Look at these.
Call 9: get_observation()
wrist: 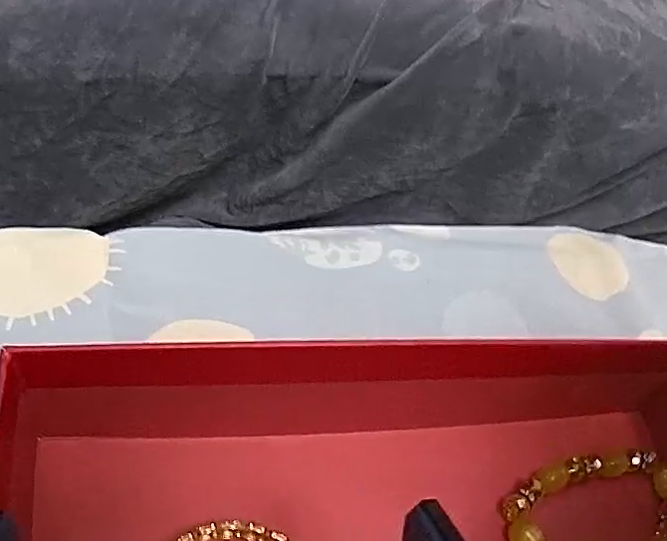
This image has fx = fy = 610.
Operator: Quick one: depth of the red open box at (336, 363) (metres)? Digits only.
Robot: 0.166
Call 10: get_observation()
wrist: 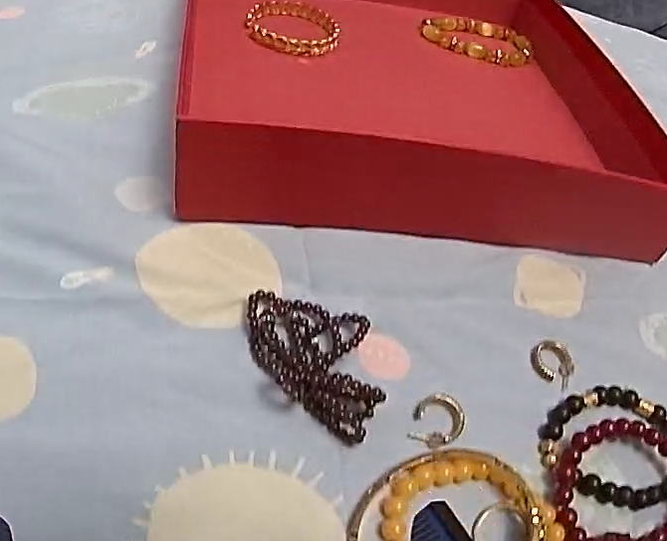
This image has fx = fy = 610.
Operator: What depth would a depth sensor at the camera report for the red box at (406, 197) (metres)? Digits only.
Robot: 0.242
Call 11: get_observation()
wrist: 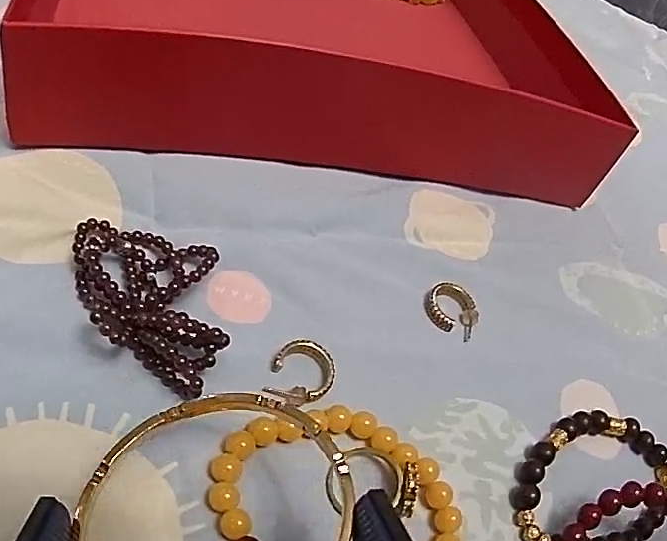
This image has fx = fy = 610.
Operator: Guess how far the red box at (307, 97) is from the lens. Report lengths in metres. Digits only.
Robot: 0.199
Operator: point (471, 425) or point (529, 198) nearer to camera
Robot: point (471, 425)
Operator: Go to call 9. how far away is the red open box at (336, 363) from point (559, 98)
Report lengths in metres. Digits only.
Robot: 0.672
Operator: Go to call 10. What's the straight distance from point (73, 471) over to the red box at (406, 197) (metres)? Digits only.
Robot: 0.159
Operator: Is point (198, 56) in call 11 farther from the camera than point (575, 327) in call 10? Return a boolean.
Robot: False
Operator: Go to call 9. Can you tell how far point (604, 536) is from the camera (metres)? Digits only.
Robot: 0.192
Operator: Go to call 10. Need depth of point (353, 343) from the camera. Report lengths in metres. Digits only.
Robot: 0.206
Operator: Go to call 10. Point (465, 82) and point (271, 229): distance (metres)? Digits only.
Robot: 0.189
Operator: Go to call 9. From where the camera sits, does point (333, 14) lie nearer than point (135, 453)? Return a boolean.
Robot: False
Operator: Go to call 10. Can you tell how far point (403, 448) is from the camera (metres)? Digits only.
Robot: 0.197
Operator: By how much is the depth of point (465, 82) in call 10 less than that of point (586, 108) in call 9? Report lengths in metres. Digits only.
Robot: 0.372
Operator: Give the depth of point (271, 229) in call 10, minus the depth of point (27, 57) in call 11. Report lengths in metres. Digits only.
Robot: 0.082
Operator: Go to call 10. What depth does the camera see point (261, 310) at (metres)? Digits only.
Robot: 0.218
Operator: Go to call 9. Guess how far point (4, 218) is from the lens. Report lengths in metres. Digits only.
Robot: 0.637
